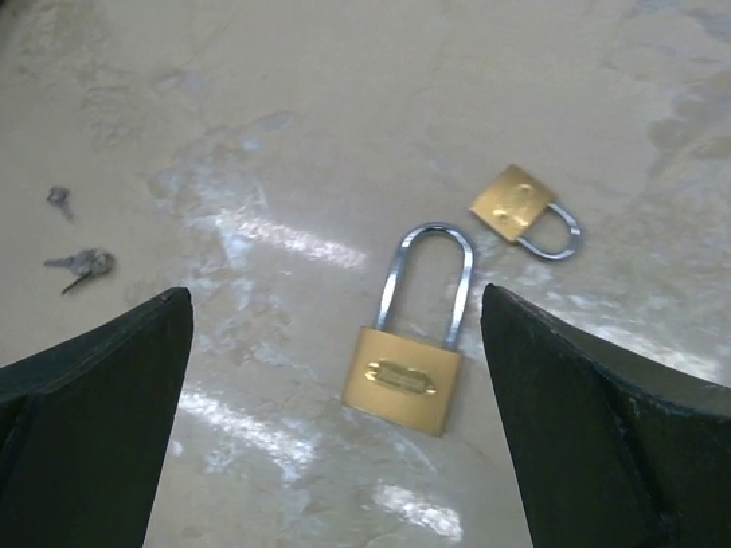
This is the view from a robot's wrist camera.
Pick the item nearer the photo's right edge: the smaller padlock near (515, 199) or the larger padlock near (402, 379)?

the smaller padlock

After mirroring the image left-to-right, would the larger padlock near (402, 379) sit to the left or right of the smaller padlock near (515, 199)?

right

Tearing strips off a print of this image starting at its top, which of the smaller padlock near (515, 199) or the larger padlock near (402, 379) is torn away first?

the smaller padlock

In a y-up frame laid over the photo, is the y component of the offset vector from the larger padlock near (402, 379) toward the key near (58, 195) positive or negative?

positive

